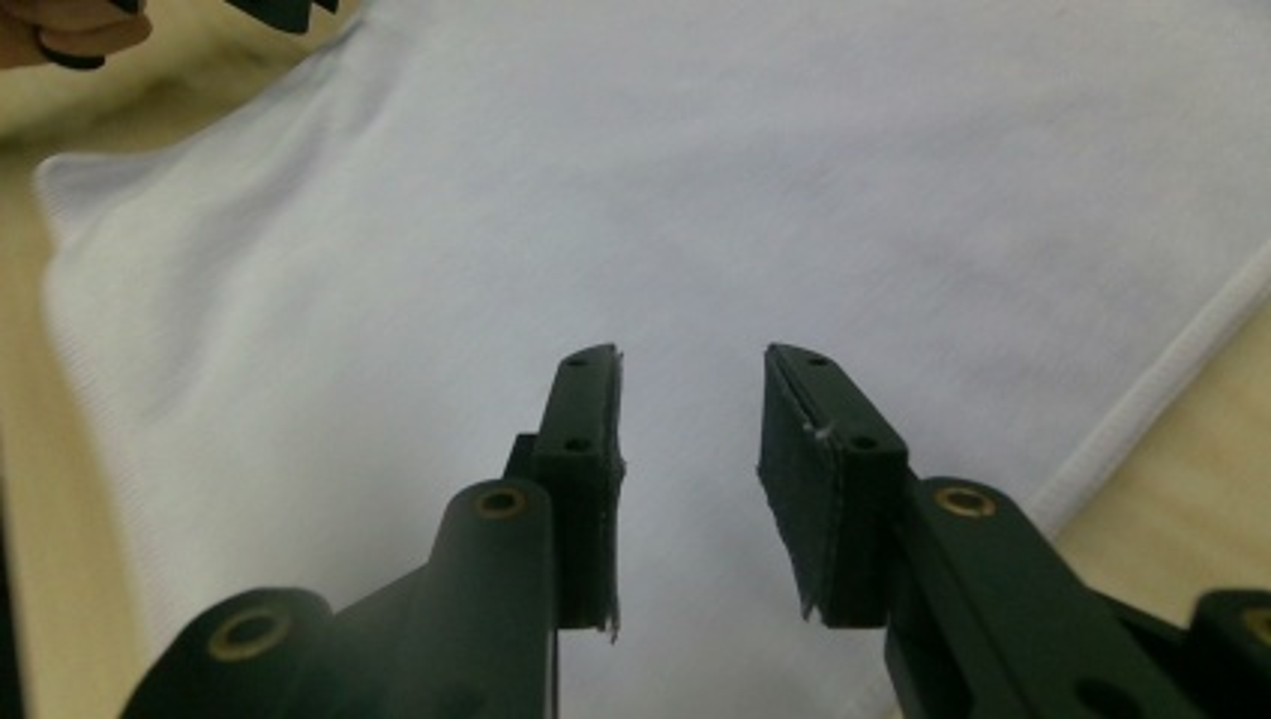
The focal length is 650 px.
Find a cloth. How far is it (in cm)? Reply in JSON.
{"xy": [933, 190], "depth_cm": 18.8}
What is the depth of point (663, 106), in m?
0.236
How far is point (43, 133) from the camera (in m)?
0.348
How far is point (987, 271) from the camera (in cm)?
17.0
